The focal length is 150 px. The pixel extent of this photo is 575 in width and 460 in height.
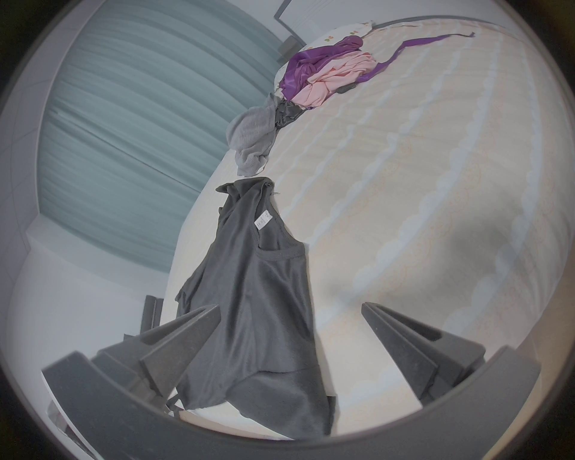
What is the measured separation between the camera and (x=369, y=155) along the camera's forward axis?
166 millimetres

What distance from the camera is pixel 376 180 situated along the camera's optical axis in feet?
0.486

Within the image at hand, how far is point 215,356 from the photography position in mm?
215

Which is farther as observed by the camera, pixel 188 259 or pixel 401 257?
pixel 188 259

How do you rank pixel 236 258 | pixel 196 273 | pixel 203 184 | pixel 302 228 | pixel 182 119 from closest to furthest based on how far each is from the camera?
pixel 302 228
pixel 236 258
pixel 196 273
pixel 182 119
pixel 203 184

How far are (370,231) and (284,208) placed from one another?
5.62 inches

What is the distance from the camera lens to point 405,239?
109 millimetres

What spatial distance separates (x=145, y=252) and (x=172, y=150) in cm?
158.5

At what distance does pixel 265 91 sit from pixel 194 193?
1.277 meters

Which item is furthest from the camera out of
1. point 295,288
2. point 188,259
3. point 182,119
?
point 182,119

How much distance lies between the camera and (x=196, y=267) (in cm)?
47.0

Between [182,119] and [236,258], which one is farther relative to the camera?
[182,119]

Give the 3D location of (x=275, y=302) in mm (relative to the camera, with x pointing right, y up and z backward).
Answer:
(-13, -85, -172)

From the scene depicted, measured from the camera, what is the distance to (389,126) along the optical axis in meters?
0.155

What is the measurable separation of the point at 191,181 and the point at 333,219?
5.702 ft

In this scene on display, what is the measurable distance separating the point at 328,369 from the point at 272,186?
292 millimetres

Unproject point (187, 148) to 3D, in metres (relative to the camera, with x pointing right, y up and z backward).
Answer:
(-0.959, 0.789, -1.225)

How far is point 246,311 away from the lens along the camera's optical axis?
8.24 inches

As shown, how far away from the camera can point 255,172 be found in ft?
1.260

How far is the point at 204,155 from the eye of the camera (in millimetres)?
1335

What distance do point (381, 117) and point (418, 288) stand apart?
8.75 inches

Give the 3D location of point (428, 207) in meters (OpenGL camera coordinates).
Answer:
(0.119, 0.019, -0.102)

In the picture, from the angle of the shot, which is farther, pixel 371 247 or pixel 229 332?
pixel 229 332
